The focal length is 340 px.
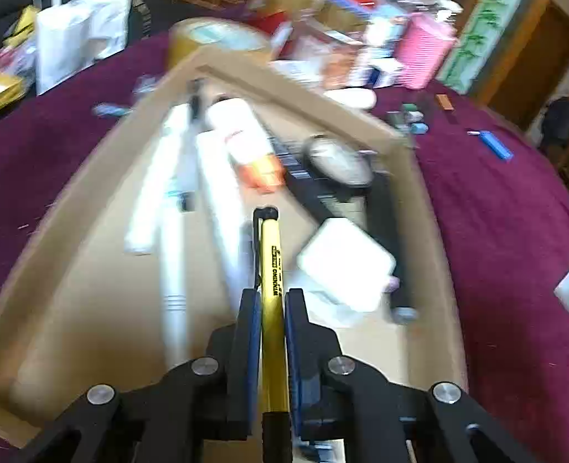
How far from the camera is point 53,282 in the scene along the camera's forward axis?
0.123m

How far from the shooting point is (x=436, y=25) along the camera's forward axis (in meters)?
0.457

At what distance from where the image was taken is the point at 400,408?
0.237 feet

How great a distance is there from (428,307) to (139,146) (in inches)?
8.05

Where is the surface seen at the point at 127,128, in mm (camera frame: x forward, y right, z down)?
(164, -85, -54)

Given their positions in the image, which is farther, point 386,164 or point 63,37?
point 63,37

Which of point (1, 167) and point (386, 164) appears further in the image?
point (386, 164)

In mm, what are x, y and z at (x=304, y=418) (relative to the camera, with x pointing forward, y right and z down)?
(70, 5, 43)

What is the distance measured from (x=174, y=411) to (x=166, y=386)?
1.0cm

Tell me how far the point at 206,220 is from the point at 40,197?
0.107m

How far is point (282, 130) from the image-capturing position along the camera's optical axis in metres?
0.281

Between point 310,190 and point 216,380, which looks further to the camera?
point 310,190

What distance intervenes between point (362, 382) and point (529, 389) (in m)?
0.251

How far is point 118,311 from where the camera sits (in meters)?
0.140

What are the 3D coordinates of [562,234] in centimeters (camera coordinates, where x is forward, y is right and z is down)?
(44.2, 48.0, 1.6)

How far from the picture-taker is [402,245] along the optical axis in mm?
237

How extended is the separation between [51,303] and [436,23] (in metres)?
0.622

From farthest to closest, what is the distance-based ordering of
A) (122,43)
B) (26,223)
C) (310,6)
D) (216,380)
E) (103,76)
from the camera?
(122,43) → (310,6) → (103,76) → (26,223) → (216,380)

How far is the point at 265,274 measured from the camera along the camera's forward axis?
13.3 centimetres

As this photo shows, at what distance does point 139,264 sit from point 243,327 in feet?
0.269

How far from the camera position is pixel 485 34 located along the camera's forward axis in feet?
3.565

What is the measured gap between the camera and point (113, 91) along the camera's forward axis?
25.2 centimetres

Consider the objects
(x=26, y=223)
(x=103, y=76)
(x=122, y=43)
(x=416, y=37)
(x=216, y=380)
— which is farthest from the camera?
(x=122, y=43)
